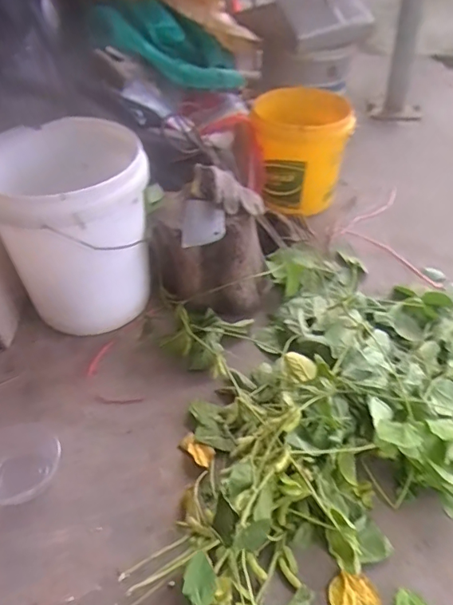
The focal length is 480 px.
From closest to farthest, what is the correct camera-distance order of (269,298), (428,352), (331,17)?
(428,352), (269,298), (331,17)

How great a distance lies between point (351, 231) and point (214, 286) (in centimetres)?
48.4

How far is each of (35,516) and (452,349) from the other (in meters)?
0.83

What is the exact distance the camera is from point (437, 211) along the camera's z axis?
1400mm

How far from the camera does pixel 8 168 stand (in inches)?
35.84

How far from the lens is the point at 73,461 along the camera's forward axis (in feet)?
2.79

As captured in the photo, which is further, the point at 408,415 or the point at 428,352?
the point at 428,352

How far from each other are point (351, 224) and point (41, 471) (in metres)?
0.98

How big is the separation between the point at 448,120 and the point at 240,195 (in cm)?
129.3

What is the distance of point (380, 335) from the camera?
102.4cm

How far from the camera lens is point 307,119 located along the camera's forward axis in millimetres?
1345

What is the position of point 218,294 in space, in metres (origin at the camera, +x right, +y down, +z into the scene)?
(-0.017, -0.018, 1.052)

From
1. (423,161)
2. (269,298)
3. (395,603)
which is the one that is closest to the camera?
(395,603)

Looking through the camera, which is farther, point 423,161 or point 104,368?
point 423,161

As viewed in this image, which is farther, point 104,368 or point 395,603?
point 104,368

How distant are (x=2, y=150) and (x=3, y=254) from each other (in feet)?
0.61

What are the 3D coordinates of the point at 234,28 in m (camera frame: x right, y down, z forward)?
(0.021, -0.774, 1.361)

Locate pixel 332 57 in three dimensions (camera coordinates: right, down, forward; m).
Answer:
(0.310, -0.715, 1.405)

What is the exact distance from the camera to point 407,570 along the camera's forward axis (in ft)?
2.36

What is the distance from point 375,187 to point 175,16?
2.419 feet

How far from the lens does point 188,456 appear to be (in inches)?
33.15

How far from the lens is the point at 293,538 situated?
2.453 ft

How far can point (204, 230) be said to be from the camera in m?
0.97
